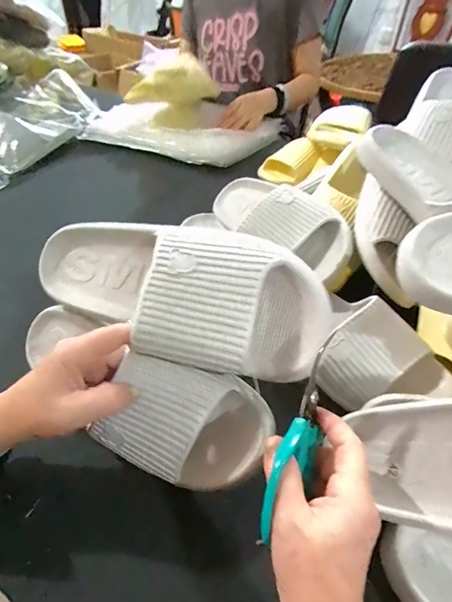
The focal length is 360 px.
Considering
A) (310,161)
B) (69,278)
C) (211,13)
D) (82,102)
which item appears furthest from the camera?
(211,13)

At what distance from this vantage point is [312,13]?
995 mm

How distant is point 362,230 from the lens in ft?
1.425

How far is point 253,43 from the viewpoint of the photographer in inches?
41.60

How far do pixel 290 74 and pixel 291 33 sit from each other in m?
0.102

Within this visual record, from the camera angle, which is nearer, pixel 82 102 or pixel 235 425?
pixel 235 425

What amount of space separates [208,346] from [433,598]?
0.816 ft

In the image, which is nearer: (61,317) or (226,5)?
(61,317)

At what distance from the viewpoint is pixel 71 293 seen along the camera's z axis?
362 millimetres

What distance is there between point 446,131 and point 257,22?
30.62 inches

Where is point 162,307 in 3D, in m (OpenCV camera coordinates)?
(-0.048, 0.006, 0.274)

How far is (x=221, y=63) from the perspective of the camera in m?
1.091

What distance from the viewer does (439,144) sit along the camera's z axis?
1.585ft

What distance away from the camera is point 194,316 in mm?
276

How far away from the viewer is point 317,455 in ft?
0.886

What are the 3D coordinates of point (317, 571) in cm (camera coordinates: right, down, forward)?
(5.2, 15.4, 19.8)

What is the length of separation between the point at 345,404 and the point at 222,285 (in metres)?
0.188

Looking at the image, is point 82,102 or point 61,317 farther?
point 82,102

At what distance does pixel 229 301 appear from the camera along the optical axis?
0.284m

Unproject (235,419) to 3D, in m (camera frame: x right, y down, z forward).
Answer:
(0.008, 0.104, 0.311)

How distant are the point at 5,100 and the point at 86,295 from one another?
2.504 ft

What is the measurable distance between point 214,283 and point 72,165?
31.00 inches

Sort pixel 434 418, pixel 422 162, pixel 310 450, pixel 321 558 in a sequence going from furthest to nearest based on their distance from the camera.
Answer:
pixel 422 162 → pixel 434 418 → pixel 310 450 → pixel 321 558
